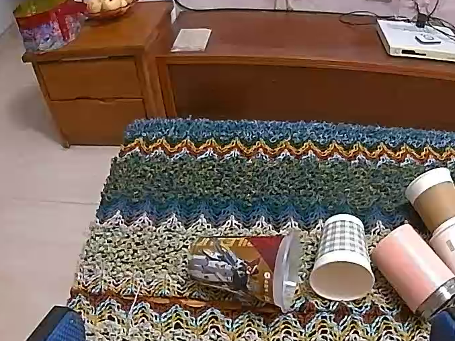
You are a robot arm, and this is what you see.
**Question:** Moving the wooden TV stand near x=359, y=74 toward the pink tumbler: up or down, as seen in the picture?
**Answer:** down

**Question:** Does the checked paper cup near x=342, y=257 measure under 0.13 m across? (Y/N)
**Answer:** Y

**Question:** To get to the wooden TV stand near x=359, y=74, must the side cabinet near x=90, y=74 move right or left in the picture?
**Answer:** right

**Question:** With respect to the picture, does the checked paper cup near x=342, y=257 head down or up to reach the brown cup near x=435, y=197?
**Answer:** up

**Question:** Is the side cabinet near x=90, y=74 to the left or right of the checked paper cup near x=342, y=257 in the image?
**Answer:** left

